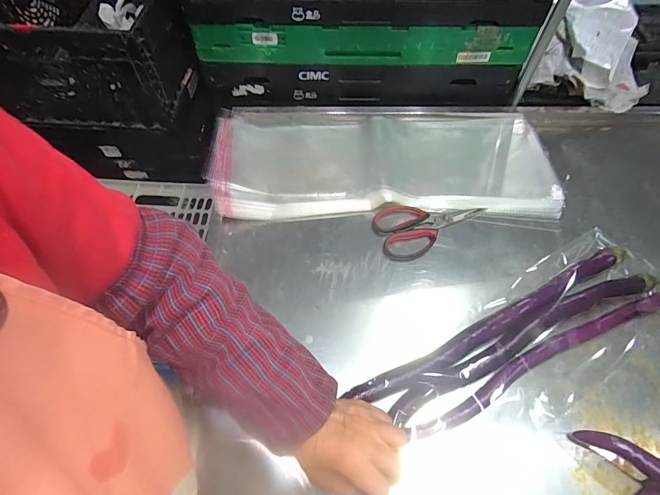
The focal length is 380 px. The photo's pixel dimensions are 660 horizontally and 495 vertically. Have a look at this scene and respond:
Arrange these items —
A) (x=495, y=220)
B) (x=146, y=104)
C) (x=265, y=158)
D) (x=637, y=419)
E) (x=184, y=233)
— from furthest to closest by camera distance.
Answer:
(x=146, y=104), (x=265, y=158), (x=495, y=220), (x=637, y=419), (x=184, y=233)

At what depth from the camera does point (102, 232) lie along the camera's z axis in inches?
10.57

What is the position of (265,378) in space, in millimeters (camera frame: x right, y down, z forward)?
(-62, 126, 360)

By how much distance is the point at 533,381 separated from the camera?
49.0cm

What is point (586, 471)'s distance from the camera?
0.444m

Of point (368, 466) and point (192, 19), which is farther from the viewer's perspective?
point (192, 19)

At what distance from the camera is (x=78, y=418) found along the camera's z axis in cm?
18.7

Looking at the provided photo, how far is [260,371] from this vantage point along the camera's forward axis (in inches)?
14.13

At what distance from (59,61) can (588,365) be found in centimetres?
102.1

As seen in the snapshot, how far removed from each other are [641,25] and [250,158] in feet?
2.884

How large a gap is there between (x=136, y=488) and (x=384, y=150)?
0.616 m

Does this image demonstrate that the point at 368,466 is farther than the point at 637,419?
No

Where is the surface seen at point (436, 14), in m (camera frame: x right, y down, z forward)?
(0.180, -0.393, 0.633)

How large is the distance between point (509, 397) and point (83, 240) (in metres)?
0.494

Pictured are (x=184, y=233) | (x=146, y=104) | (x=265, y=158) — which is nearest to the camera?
(x=184, y=233)

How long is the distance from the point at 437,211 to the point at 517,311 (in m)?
0.202

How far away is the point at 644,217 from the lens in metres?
0.652

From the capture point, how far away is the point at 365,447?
37.3cm

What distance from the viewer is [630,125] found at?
760 millimetres

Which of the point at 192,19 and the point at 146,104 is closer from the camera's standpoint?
the point at 192,19

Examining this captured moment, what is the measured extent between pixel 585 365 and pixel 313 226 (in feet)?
1.418

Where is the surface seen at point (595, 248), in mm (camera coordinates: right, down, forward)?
(417, 2, 590)

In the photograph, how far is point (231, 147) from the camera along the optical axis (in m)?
0.681
